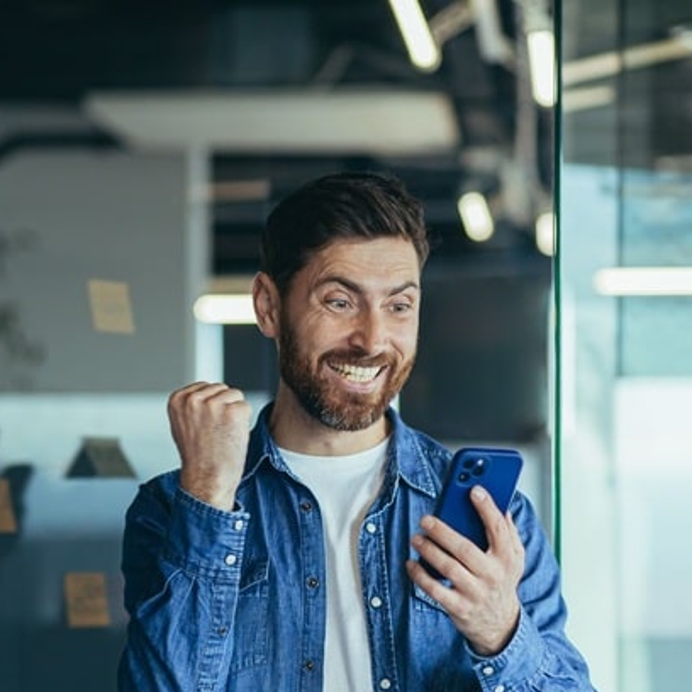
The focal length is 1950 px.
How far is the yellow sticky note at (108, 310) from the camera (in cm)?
575.0
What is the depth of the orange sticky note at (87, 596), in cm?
525.4
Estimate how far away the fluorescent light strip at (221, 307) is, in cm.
427.3
